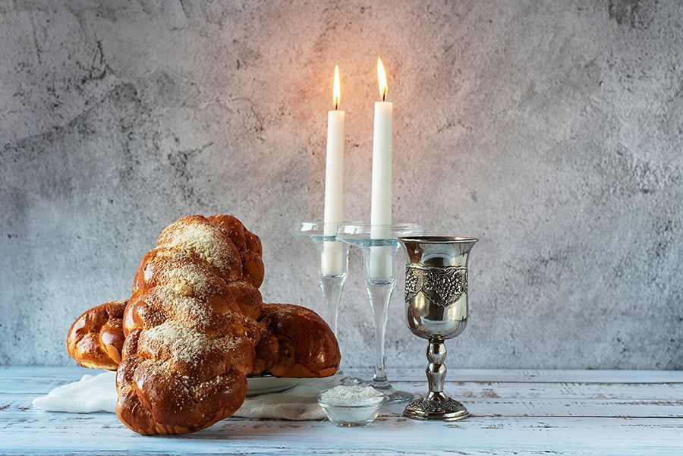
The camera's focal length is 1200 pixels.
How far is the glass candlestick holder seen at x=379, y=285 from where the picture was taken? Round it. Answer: 105 centimetres.
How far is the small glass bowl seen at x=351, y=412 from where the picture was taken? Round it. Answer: 98 centimetres.
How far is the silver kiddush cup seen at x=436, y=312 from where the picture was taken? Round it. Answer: 100 centimetres.
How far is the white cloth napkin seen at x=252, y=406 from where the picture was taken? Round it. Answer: 103 centimetres.
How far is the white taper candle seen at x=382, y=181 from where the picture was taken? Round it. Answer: 105 centimetres.
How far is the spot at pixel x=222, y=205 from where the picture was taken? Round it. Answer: 124 centimetres.
